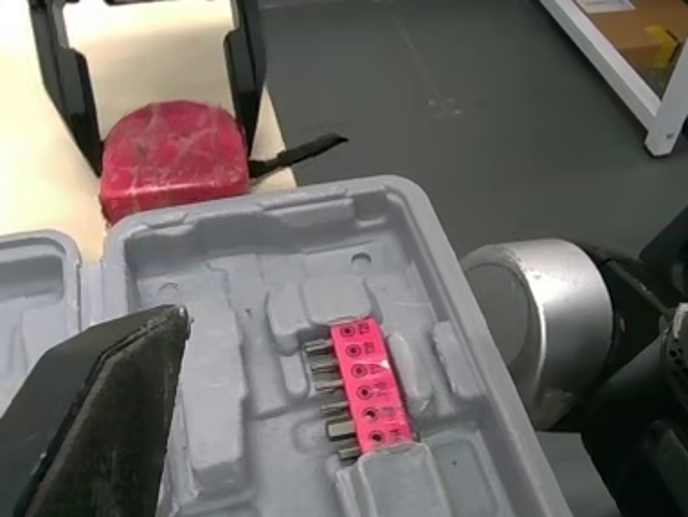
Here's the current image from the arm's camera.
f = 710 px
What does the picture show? An open grey plastic case holding a pink strip of driver bits, with a worn red object held between black gripper fingers behind it.
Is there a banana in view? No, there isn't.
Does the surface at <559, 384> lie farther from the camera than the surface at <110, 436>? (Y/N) Y
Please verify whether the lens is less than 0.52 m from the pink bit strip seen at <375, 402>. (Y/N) Y
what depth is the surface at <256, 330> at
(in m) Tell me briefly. Maybe 0.242 m.
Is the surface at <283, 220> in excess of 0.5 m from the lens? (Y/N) N
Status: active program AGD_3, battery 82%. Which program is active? AGD_3
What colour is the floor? Dark grey.
